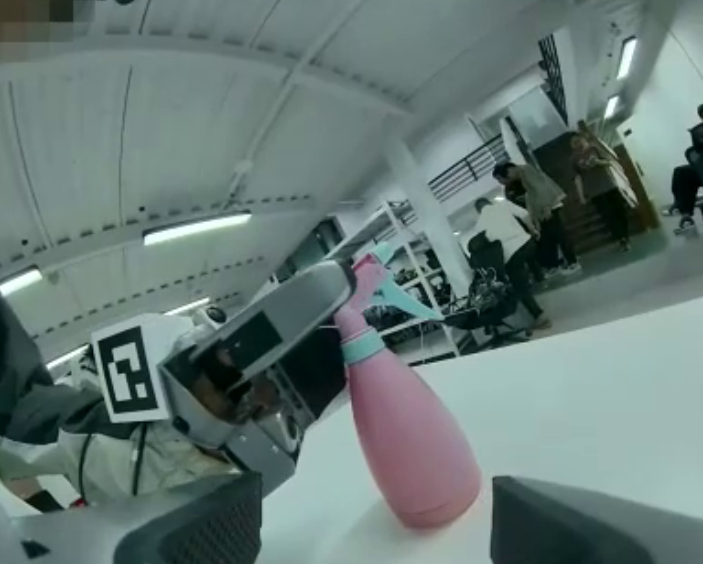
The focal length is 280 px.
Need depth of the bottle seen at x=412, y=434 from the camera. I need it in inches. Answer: Roughly 7.0 in
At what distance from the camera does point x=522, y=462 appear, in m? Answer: Roughly 0.198 m
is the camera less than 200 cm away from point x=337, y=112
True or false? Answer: False
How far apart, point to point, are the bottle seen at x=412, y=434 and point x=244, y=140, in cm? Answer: Roughly 292.0 cm
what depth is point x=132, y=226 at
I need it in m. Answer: Roughly 2.588 m
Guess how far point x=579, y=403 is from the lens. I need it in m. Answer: Roughly 0.228 m
